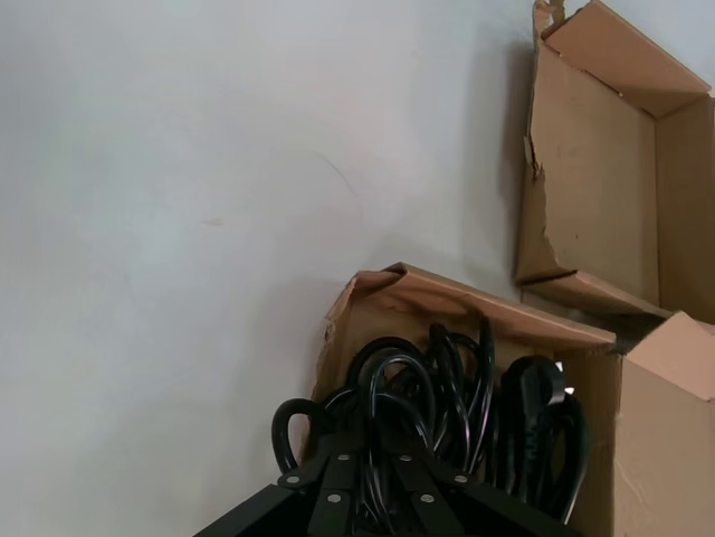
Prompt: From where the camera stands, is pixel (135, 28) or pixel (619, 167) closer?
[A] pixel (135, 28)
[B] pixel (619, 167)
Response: [A] pixel (135, 28)

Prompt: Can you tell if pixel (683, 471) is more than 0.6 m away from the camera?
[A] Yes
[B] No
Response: [B] No

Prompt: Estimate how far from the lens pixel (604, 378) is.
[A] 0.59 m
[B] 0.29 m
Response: [B] 0.29 m

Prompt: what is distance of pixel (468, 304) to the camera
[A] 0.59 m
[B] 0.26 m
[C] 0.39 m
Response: [B] 0.26 m

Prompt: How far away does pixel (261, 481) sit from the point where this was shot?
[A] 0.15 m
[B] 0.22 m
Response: [B] 0.22 m

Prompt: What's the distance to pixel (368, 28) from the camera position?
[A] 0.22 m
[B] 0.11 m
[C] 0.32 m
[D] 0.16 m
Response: [C] 0.32 m

